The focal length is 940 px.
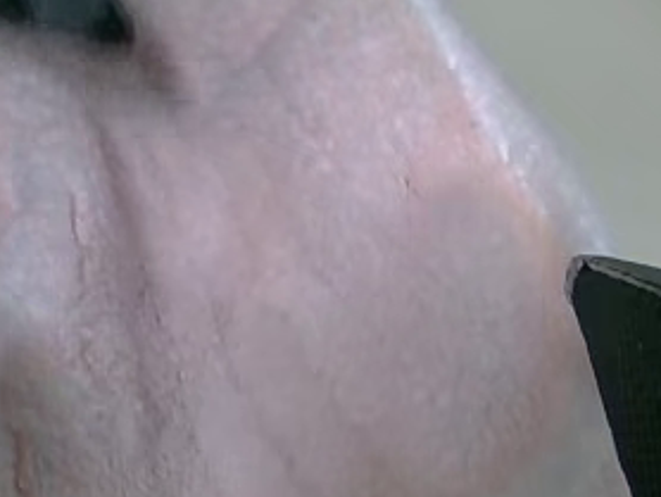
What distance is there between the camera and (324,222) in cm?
16.7

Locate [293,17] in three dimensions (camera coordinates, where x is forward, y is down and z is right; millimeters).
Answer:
(218, -53, -9)

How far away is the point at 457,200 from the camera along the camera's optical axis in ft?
0.574

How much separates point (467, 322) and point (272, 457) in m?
0.041

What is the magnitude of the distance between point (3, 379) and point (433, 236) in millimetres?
79

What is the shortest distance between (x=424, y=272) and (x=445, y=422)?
2.9 cm

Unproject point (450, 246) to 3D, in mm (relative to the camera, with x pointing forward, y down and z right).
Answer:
(167, 0, 20)

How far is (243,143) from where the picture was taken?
17.8 cm

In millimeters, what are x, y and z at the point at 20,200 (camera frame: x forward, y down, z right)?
(152, -8, -52)

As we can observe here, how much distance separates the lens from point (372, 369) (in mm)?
147

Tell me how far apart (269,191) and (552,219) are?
5.1 cm

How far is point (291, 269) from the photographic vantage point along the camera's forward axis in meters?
0.160

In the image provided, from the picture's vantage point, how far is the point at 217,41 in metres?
0.208

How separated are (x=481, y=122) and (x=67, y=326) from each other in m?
0.094

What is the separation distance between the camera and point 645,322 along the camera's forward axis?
9.5 centimetres

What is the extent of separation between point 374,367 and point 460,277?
2.5cm

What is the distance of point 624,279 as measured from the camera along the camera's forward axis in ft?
0.326

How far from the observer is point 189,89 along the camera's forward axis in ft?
0.649
